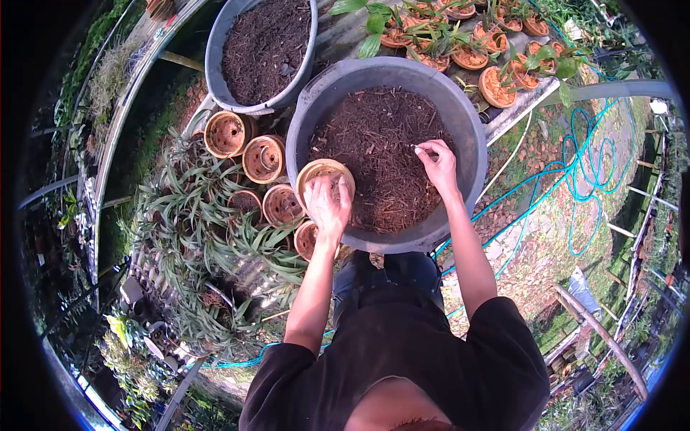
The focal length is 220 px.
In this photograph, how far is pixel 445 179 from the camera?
0.436m

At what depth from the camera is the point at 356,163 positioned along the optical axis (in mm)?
571

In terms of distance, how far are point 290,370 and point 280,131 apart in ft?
2.463

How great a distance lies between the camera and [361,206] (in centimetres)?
61.5

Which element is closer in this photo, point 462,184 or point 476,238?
point 476,238

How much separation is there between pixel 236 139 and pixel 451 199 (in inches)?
26.05

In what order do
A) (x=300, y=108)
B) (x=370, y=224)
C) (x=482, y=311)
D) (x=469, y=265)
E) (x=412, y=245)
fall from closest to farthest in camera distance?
1. (x=482, y=311)
2. (x=469, y=265)
3. (x=300, y=108)
4. (x=412, y=245)
5. (x=370, y=224)

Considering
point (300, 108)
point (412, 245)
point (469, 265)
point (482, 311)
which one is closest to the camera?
point (482, 311)

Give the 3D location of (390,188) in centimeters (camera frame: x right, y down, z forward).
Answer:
(8.6, -8.5, 58.4)

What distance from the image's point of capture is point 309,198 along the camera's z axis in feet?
1.537

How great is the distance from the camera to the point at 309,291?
44.2 centimetres

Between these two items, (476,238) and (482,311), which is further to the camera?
(476,238)

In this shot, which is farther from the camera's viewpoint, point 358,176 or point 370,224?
point 370,224

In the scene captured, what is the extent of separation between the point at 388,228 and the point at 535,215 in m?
1.418

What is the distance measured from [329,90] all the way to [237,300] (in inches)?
38.28

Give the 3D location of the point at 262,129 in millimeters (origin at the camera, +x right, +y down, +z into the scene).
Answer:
(-360, -342, 728)

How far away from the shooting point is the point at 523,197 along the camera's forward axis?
1.265 meters

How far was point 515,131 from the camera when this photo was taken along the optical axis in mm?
1151

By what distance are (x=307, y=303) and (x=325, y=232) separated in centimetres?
15.6

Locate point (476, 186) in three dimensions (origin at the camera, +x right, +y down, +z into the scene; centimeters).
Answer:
(32.2, -9.2, 53.3)

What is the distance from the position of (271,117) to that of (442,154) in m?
0.620

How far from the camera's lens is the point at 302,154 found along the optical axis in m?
0.580

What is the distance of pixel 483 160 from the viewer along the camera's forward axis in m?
0.516
